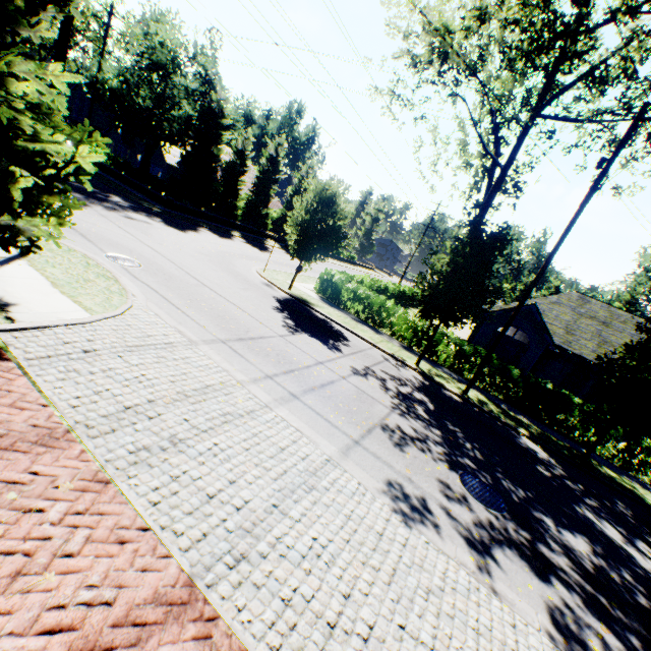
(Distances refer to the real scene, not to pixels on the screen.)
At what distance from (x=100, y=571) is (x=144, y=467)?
4.69 ft

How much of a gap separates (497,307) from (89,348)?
2623 cm

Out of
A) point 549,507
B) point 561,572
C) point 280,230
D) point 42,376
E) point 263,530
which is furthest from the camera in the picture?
point 280,230

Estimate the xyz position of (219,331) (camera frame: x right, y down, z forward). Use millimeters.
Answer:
(-3136, 165, 9602)

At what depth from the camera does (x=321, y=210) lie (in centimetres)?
1670

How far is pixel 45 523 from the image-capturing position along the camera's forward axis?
3.33m

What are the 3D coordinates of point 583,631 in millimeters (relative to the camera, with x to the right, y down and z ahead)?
(4079, 4835, 5148)

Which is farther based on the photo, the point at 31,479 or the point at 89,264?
the point at 89,264

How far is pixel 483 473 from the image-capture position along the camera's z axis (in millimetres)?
8508

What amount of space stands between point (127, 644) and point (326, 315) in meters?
14.3

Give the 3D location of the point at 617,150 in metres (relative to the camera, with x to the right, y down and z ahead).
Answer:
(10.29, -6.17, 11.45)

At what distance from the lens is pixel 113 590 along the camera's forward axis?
10.1 feet

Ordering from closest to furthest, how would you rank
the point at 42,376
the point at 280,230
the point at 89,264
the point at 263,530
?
the point at 263,530 < the point at 42,376 < the point at 89,264 < the point at 280,230

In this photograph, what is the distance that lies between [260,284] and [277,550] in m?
14.2

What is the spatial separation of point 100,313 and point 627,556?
13.7 metres

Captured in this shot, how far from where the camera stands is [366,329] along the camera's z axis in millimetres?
17656

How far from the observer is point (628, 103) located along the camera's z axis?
44.6ft

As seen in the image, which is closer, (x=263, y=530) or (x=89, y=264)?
(x=263, y=530)

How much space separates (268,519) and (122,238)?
13935mm

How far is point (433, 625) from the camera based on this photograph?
4152mm

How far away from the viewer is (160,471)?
4551mm

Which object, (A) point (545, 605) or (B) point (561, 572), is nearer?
(A) point (545, 605)

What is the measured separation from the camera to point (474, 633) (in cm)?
430
